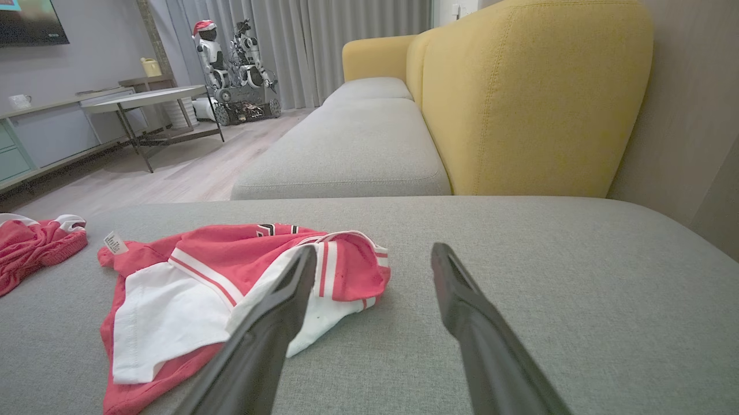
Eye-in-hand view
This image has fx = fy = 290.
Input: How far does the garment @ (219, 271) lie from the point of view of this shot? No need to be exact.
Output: 31 centimetres
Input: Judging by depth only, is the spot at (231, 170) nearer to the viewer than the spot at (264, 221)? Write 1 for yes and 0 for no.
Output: 0
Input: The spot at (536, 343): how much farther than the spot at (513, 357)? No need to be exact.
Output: 17 centimetres
